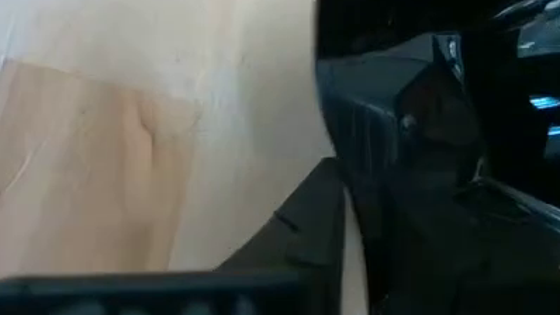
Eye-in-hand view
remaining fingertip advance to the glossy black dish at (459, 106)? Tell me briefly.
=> 0.9 cm in the pointing direction.
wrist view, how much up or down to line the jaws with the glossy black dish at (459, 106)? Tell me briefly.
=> Looks like 1.6 cm up.
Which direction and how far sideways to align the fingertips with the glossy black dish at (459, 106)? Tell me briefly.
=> Roughly 2.3 cm right.
